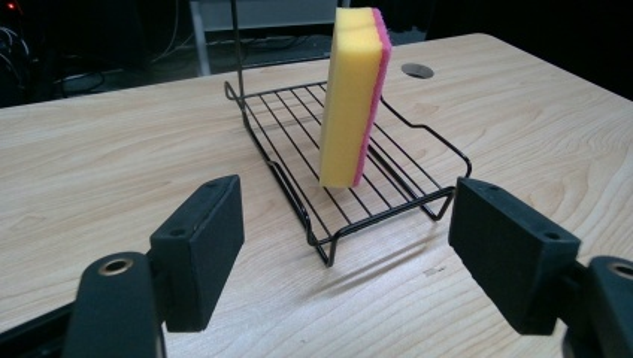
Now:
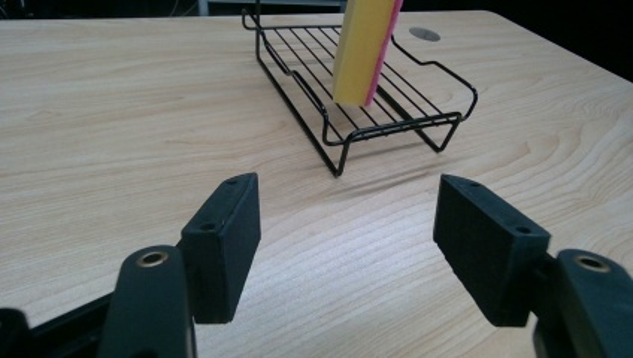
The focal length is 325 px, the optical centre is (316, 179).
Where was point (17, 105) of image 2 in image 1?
[1, 212]
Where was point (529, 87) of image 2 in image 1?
[529, 123]
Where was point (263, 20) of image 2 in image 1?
[250, 79]
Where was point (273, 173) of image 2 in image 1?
[261, 269]
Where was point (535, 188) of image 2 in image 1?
hidden
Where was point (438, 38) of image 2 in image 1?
[431, 73]
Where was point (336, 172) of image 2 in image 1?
[327, 262]
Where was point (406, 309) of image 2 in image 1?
out of view
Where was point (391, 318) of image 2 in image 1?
out of view
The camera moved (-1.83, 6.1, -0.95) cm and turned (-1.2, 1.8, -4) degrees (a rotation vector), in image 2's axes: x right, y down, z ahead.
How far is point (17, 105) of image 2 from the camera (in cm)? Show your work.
Match in image 1: (1, 212)
Lens distortion: small
With the camera's turn undone = (1, 212) rotated by (1.2, -1.8, 4) degrees = (-20, 183)
Parallax in y = 183 - 105 = 78 px
Pixels from centre = 183 - 179 = 4 px
Depth = (focal length * move down - pixels from centre * move ahead) / parallax = (325 * 6.1 - 4 * (-0.95)) / 78 = (1982.5 - (-3.8)) / 78 = 1986.3 / 78 = 25.5 cm
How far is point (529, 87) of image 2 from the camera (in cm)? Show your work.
Match in image 1: (529, 123)
Lens distortion: small
With the camera's turn undone = (529, 123) rotated by (1.2, -1.8, 4) degrees = (519, 132)
Parallax in y = 132 - 87 = 45 px
Pixels from centre = 132 - 179 = -47 px
Depth = (focal length * move down - pixels from centre * move ahead) / parallax = (325 * 6.1 - (-47) * (-0.95)) / 45 = (1982.5 - 44.65) / 45 = 1937.85 / 45 = 43.1 cm
